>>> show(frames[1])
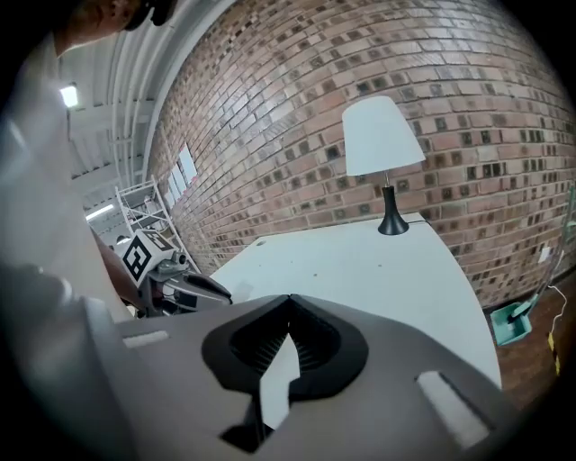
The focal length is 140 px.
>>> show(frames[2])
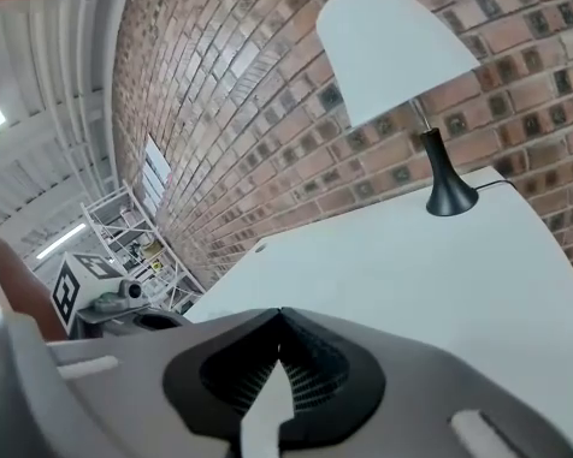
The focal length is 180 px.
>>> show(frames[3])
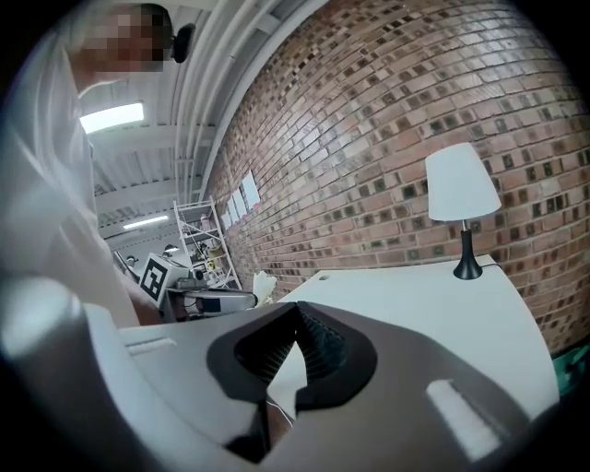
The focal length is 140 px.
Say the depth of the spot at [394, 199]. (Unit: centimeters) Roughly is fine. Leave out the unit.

47

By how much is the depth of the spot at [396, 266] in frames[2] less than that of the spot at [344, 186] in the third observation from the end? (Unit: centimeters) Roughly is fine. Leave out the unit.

25

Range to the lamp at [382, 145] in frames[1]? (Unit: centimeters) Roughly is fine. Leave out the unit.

23

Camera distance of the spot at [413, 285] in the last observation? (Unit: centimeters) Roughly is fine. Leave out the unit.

36

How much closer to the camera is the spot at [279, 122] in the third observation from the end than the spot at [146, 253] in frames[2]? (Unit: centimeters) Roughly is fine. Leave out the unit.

136

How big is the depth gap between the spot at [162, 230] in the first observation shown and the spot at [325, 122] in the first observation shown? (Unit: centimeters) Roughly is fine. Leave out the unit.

124

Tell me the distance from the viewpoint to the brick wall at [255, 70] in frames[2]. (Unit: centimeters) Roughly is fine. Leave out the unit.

40

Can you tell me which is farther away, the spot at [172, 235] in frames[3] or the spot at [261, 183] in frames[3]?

spot at [172, 235] in frames[3]

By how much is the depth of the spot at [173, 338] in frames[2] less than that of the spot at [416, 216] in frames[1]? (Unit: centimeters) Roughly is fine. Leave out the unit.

31

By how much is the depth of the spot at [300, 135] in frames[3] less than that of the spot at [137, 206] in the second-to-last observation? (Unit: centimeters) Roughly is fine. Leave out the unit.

116

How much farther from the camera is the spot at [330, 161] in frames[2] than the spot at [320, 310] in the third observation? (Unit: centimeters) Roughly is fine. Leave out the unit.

37

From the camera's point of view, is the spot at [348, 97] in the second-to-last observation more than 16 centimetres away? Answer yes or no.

yes

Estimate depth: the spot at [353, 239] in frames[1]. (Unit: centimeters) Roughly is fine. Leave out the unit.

42

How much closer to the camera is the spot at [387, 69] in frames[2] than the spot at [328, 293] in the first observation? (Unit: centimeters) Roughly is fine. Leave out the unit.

11

